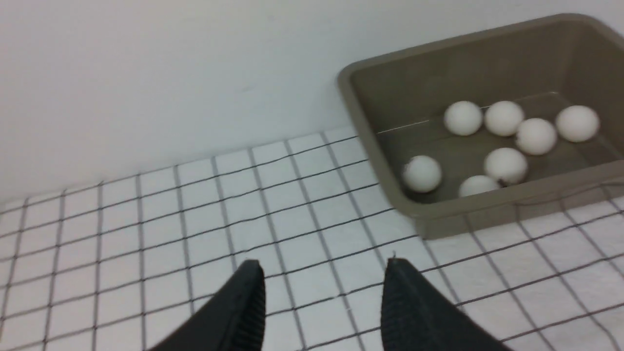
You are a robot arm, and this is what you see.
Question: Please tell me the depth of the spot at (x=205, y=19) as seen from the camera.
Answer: 437mm.

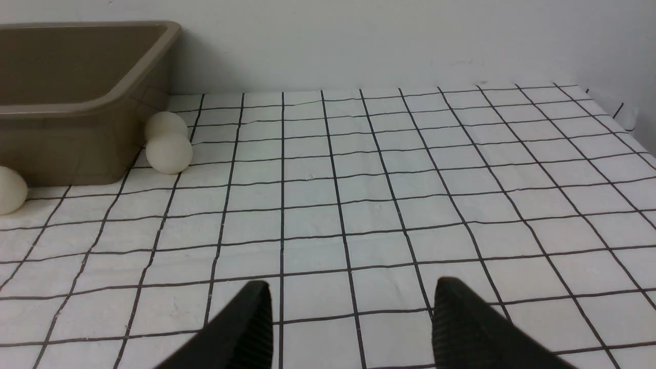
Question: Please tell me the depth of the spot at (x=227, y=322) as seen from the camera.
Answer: 92mm.

